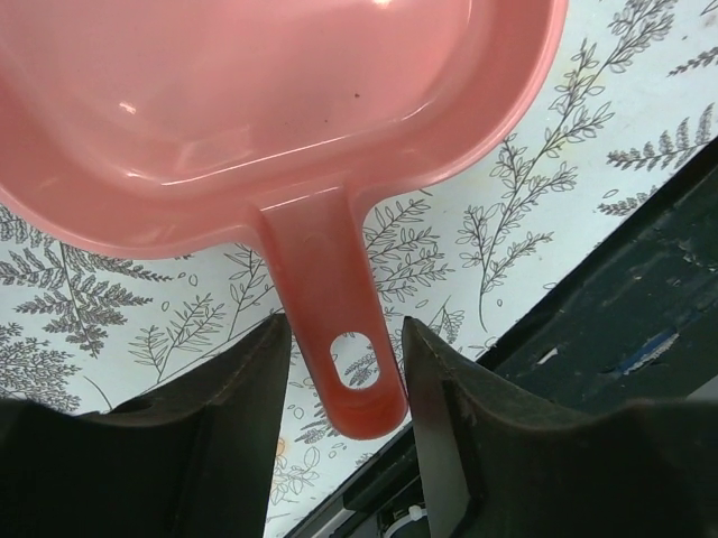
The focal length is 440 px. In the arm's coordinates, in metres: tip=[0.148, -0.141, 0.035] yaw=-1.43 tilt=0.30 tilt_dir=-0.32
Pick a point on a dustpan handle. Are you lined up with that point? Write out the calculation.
Dustpan handle: pixel (332, 280)
Spot straight below the gripper: (338, 285)
Error right in the picture ≈ -0.005 m
Error up in the picture ≈ 0.029 m
Picture right, in the arm's axes = (cos(yaw), sin(yaw)) = (cos(-1.43), sin(-1.43)) = (0.140, -0.990)
Picture up, in the arm's axes = (-sin(yaw), cos(yaw)) = (0.990, 0.140)
Move = error right × picture right + error up × picture up = -0.005 × (0.140, -0.990) + 0.029 × (0.990, 0.140) = (0.028, 0.009) m
New position = tip + move = (0.148, -0.141) + (0.028, 0.009) = (0.176, -0.132) m
Length of the move = √(0.028² + 0.009²) = 0.029 m
Lined up (within 0.02 m)? 0.029 ≥ 0.02, so no
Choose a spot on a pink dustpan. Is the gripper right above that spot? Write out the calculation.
Pink dustpan: pixel (281, 101)
Spot straight below the gripper: (338, 285)
Error right in the picture ≈ -0.015 m
Error up in the picture ≈ 0.069 m
Picture right, in the arm's axes = (cos(yaw), sin(yaw)) = (cos(-1.43), sin(-1.43)) = (0.140, -0.990)
Picture up, in the arm's axes = (-sin(yaw), cos(yaw)) = (0.990, 0.140)
Move = error right × picture right + error up × picture up = -0.015 × (0.140, -0.990) + 0.069 × (0.990, 0.140) = (0.066, 0.025) m
New position = tip + move = (0.148, -0.141) + (0.066, 0.025) = (0.214, -0.116) m
Length of the move = √(0.066² + 0.025²) = 0.071 m
Lined up (within 0.02 m)? 0.071 ≥ 0.02, so no
